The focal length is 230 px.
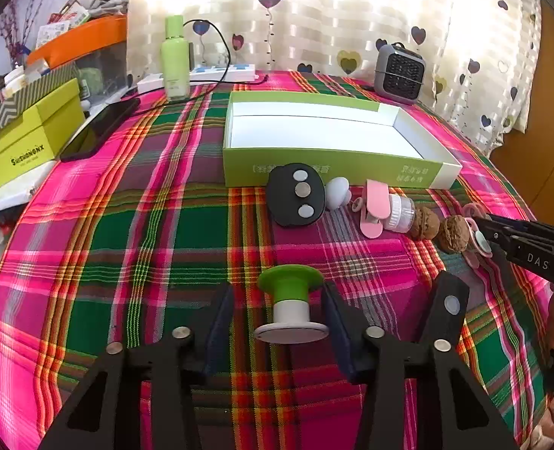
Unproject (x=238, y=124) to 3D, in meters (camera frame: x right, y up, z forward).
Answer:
(-0.045, 0.119, 0.254)

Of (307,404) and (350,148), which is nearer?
(307,404)

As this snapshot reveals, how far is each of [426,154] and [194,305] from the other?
0.293 metres

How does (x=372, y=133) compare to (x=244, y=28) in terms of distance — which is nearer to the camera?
(x=372, y=133)

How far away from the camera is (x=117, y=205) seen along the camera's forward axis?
0.534 ft

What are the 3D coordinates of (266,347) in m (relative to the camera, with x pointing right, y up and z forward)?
(-0.006, -0.062, 0.106)

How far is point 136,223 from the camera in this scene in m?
0.152

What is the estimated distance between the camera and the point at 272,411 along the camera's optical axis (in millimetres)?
84

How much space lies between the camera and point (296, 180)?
0.160m

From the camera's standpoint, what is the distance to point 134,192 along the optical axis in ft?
0.569

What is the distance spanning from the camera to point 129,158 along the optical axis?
0.684ft

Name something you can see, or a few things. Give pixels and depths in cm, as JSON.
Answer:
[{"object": "green-topped white spool", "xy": [291, 304], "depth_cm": 9.7}]

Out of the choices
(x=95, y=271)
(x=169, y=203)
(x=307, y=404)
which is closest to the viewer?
(x=307, y=404)

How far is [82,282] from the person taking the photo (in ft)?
0.380

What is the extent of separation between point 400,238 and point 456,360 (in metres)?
0.118

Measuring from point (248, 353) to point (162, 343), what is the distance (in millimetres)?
51

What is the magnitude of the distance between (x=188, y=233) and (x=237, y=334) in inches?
2.96

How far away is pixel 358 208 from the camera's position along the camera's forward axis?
0.168 m
